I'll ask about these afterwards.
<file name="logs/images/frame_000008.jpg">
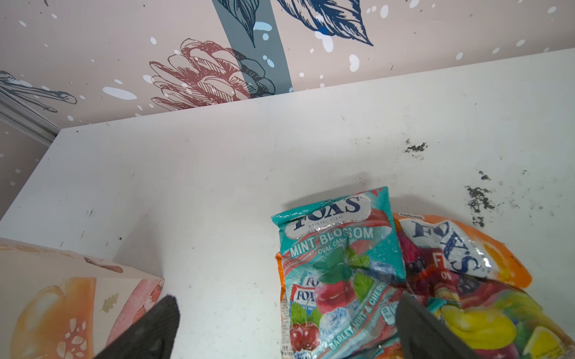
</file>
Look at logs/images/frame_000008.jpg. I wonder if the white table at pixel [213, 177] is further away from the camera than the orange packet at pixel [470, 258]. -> Yes
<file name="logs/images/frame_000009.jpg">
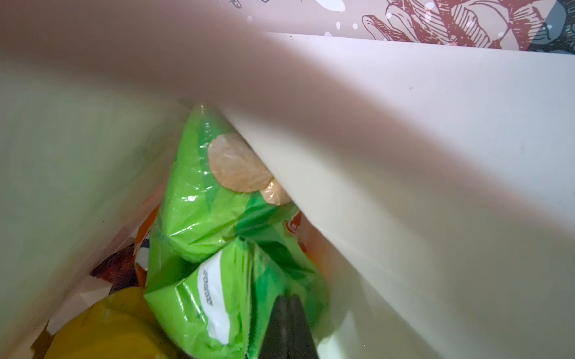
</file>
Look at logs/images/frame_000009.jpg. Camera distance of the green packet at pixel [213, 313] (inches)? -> 5.0 inches
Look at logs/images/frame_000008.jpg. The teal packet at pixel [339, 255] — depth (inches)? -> 8.0 inches
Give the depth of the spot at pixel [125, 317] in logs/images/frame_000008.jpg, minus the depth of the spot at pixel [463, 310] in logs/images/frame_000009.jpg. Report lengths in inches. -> 1.8 inches
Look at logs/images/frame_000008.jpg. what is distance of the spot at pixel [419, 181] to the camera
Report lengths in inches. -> 11.0 inches
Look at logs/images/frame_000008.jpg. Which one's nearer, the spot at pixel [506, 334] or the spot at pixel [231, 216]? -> The spot at pixel [506, 334]
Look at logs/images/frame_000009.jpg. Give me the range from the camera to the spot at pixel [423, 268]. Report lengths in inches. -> 8.4 inches
